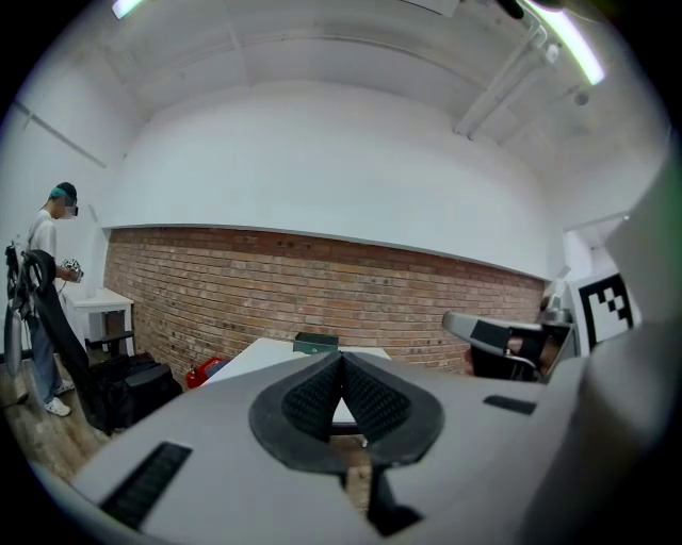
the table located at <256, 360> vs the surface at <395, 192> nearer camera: The table located at <256, 360>
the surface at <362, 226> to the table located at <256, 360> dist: 35.9 inches
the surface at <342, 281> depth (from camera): 40.7 inches
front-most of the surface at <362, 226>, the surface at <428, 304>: The surface at <362, 226>
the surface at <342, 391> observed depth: 4.1 inches
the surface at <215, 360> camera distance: 33.3 inches
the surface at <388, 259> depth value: 42.5 inches
